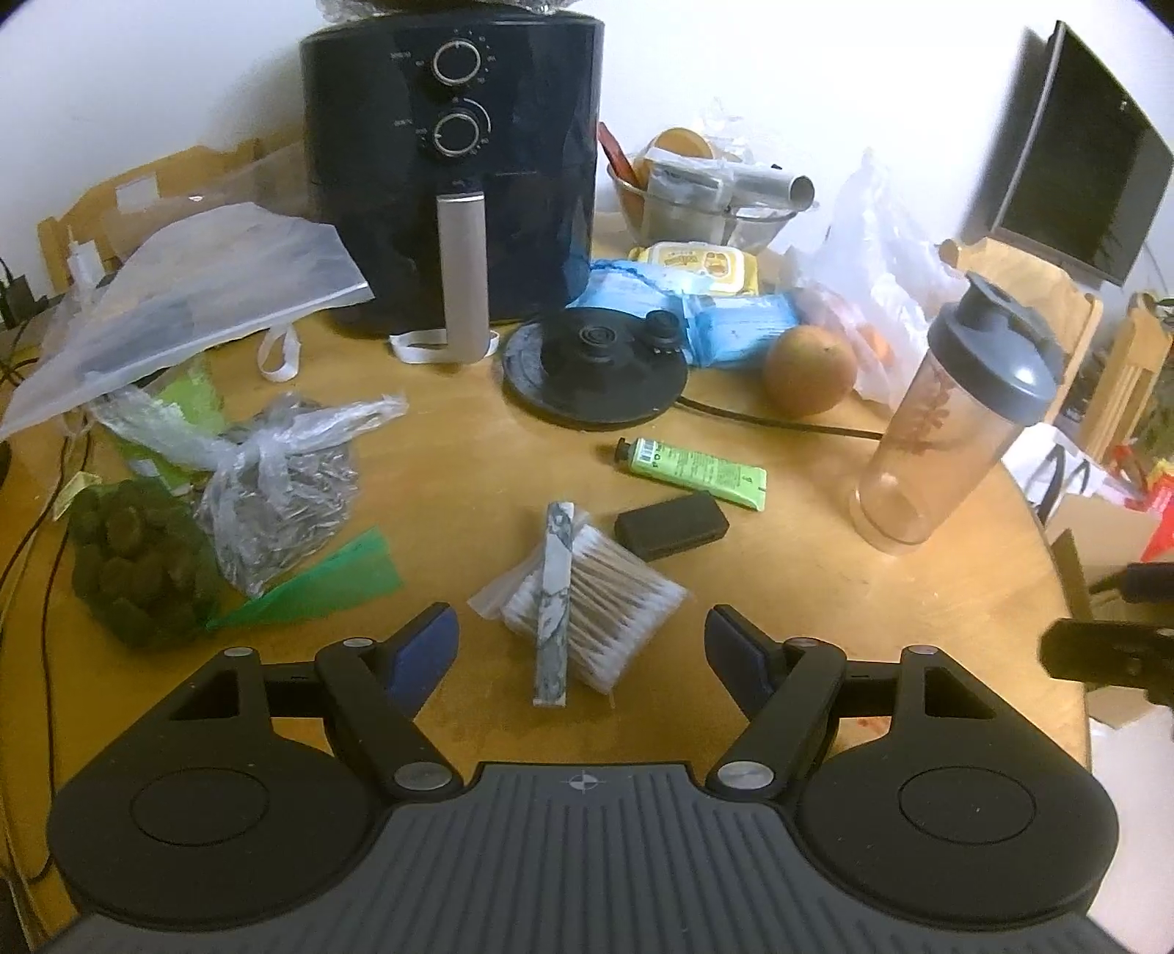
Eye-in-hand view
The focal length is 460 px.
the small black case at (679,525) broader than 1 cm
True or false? True
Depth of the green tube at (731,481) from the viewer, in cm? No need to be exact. The green tube at (731,481) sits about 22 cm away.
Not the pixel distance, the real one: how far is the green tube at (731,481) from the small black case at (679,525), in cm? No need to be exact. Roughly 4 cm.
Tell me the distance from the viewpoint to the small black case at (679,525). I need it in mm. Estimated at 207 mm.
